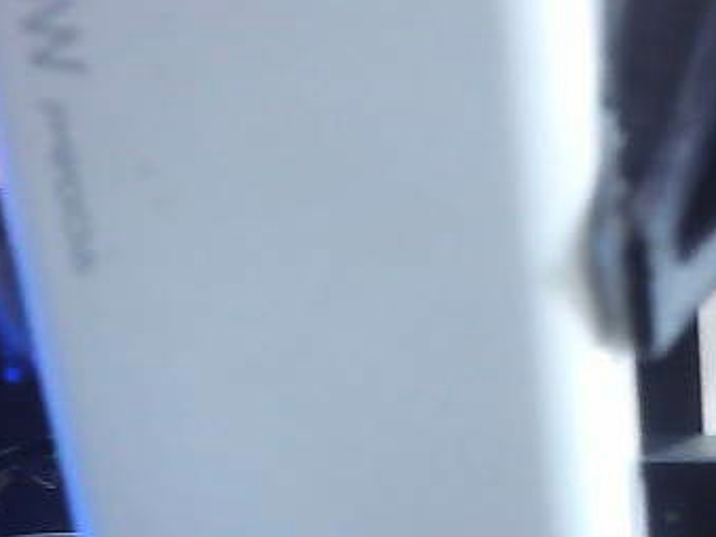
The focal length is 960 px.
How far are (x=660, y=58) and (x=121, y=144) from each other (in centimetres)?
4.0

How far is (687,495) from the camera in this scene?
15.5 centimetres

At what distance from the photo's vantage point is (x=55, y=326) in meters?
0.074

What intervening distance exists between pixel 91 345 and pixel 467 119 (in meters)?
0.033

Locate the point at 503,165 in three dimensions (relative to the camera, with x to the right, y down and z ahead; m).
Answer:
(0.010, -0.007, 0.064)

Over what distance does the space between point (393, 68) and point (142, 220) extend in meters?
0.021

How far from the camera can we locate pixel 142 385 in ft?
0.241

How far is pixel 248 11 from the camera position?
66 mm

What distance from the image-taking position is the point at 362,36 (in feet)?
0.212

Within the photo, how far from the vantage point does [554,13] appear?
0.207 feet

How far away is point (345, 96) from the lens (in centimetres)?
6.5

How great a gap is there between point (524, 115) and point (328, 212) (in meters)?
0.015

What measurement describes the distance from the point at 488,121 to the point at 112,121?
2.7 cm

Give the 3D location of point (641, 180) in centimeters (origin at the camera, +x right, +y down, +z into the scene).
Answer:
(2.0, -0.6, 6.9)

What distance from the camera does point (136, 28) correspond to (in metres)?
0.069

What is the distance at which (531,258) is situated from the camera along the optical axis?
6.5 cm

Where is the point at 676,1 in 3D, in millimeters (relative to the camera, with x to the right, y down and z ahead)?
(24, -20, 75)
